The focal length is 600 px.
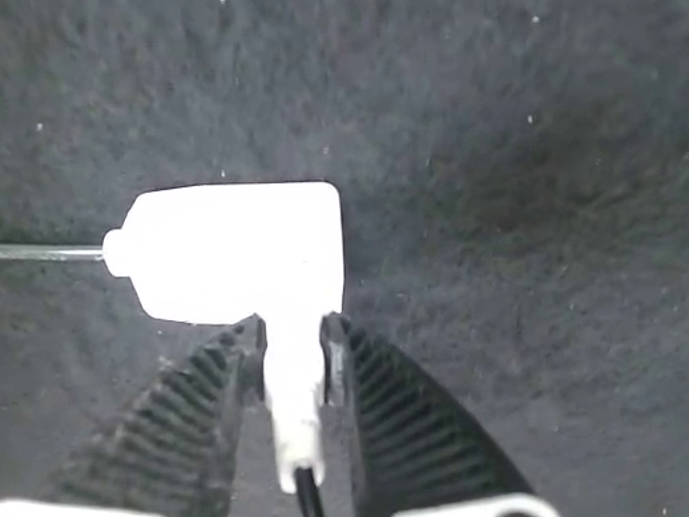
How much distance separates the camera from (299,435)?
0.117 meters

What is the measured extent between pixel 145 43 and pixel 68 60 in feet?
0.058

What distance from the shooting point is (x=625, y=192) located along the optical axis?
5.16 inches

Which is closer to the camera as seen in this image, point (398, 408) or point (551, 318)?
point (398, 408)

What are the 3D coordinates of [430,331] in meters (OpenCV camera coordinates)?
(0.023, 0.020, 0.164)

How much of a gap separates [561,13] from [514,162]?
31 millimetres

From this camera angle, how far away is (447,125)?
12.4cm

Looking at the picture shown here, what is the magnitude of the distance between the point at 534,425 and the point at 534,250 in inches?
2.74

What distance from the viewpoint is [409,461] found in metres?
0.090

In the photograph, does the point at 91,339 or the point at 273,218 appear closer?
the point at 273,218

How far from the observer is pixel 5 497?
258 millimetres

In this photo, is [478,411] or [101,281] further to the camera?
[478,411]

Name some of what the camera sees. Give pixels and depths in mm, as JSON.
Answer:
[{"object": "white socket block", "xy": [234, 251], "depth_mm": 135}, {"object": "small white plug", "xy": [294, 398], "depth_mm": 121}]

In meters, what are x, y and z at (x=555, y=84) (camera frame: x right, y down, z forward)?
(0.040, -0.033, 0.117)

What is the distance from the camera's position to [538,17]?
0.109 meters

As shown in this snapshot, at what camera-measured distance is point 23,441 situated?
22.4 cm

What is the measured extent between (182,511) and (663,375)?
0.452 ft

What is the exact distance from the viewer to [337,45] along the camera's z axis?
0.115 meters
